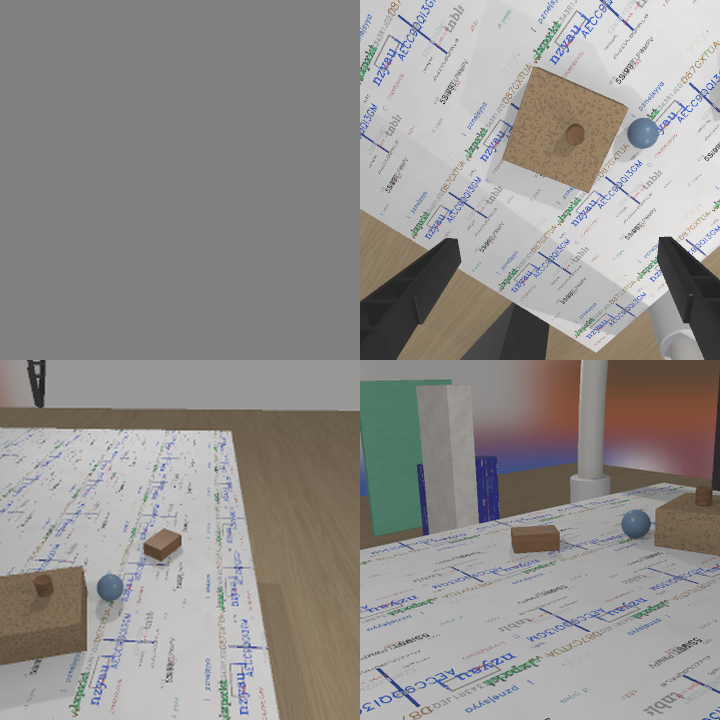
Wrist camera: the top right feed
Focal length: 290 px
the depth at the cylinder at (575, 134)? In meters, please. 0.344
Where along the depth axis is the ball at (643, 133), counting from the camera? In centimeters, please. 36.7
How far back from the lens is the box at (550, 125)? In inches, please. 14.5
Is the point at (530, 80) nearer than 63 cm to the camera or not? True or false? true
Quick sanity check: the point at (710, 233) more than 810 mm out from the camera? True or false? false
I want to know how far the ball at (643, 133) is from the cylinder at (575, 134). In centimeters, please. 9.6
